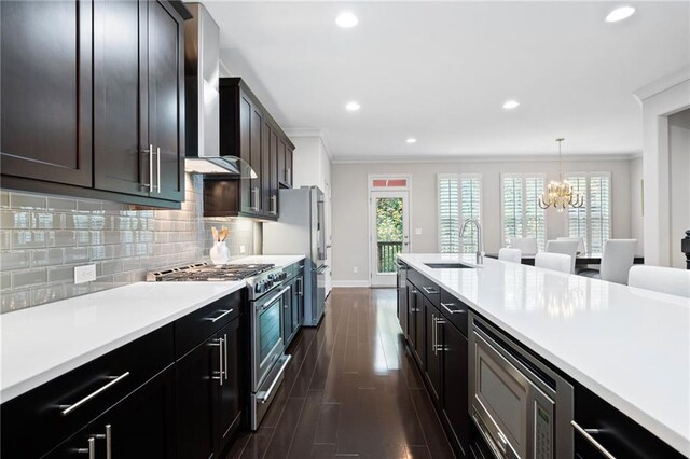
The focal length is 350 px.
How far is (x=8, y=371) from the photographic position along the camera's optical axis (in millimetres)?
776

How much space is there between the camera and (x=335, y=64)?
3.38 meters

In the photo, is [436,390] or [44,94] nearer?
[44,94]

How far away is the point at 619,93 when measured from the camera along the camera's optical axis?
4.23m

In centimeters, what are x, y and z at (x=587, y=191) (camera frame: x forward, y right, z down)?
(765, 524, -83)

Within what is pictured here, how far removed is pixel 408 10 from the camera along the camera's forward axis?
8.39 ft

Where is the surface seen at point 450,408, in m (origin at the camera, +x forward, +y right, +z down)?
(1.85, 0.55, 0.94)

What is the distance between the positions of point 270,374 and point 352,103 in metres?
3.34

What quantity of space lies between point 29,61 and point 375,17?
89.1 inches

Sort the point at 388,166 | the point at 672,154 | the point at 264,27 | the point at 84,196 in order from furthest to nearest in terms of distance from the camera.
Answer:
the point at 388,166 > the point at 672,154 > the point at 264,27 > the point at 84,196

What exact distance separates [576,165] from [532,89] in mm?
4619

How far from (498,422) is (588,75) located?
3958 millimetres

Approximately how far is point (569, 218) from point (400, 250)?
3.71 meters

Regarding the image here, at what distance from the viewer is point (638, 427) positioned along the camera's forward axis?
2.05 feet

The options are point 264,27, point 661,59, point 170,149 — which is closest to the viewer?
point 170,149

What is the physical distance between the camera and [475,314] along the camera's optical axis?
1.47m

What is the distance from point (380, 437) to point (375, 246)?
18.6 ft

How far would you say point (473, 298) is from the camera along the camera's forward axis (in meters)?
1.53

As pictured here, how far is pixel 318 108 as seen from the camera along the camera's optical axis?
4621 millimetres

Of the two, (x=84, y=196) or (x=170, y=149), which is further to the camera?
(x=170, y=149)

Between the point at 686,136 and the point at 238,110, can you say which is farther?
the point at 686,136

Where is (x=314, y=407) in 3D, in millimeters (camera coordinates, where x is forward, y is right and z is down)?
(2377, -207, 1201)

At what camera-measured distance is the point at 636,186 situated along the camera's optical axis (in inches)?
294
